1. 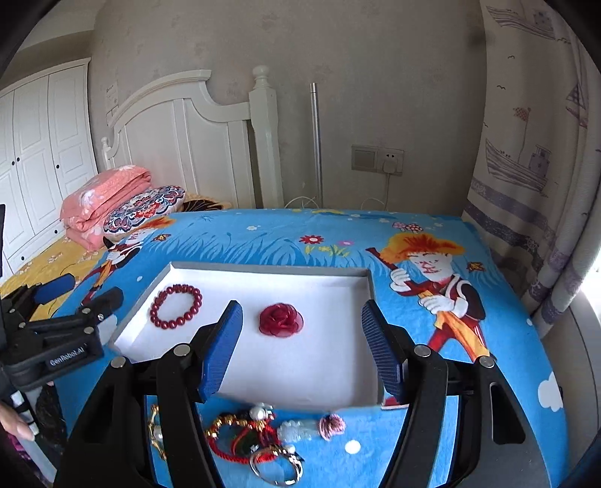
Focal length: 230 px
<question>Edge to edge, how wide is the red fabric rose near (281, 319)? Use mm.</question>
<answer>48</answer>
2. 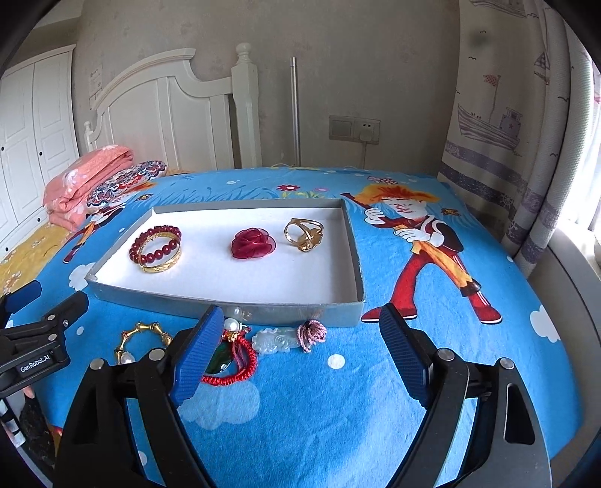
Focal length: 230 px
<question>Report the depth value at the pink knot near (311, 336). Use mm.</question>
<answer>155</answer>
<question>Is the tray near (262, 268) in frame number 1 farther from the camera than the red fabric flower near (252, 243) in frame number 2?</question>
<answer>yes</answer>
